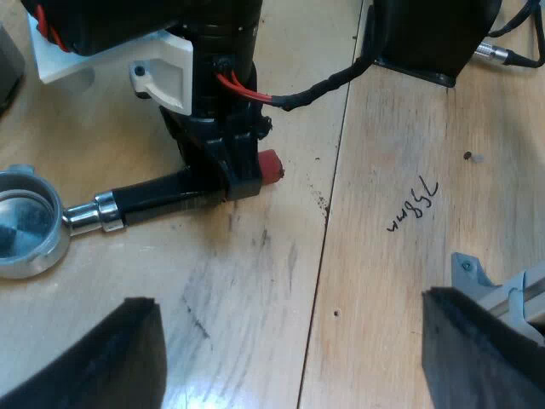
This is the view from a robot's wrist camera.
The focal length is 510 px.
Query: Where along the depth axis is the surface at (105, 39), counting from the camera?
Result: 221 millimeters.
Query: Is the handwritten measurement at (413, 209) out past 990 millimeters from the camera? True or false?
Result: False.
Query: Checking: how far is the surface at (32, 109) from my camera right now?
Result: 382 millimeters.
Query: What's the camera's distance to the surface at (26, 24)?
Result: 421 millimeters.
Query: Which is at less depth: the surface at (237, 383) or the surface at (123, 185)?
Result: The surface at (237, 383).
